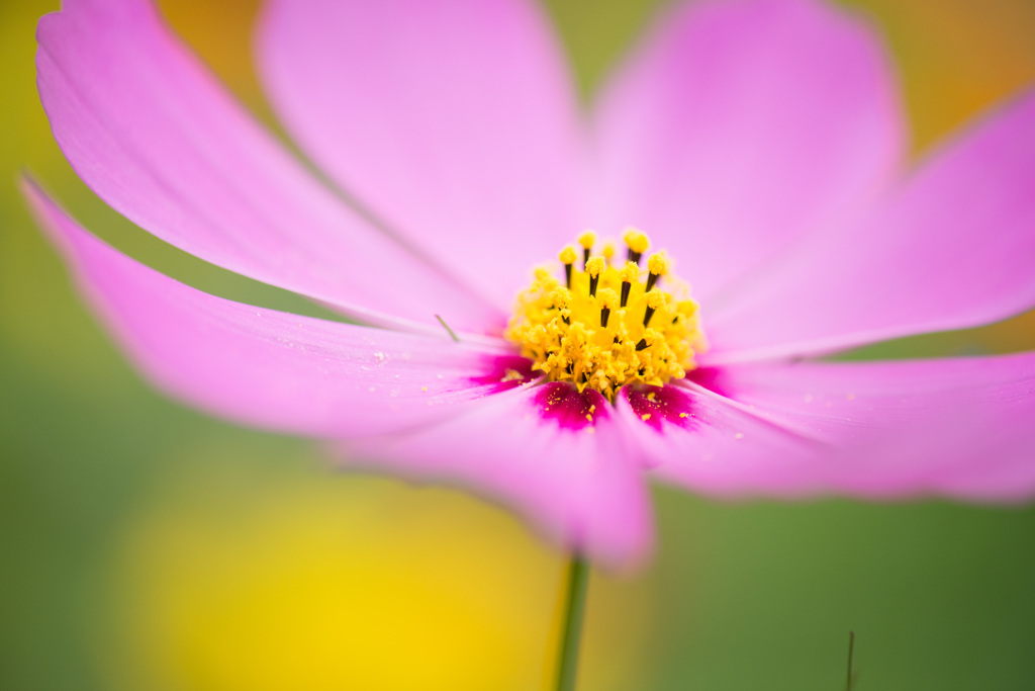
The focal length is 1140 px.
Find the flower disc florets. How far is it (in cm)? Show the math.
Position in the image: (608, 318)
Endpoints: (513, 316), (697, 325)
Size in pixels = sqrt((697 - 513)^2 + (325 - 316)^2) = 184 px
Actual size ≈ 1.4 cm
Distance from the camera = focal length * actual size / size in pixels = 1140 * 1.4 / 184 = 8.7 cm
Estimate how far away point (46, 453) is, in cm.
11.2
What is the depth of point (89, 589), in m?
0.108
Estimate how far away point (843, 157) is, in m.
0.106
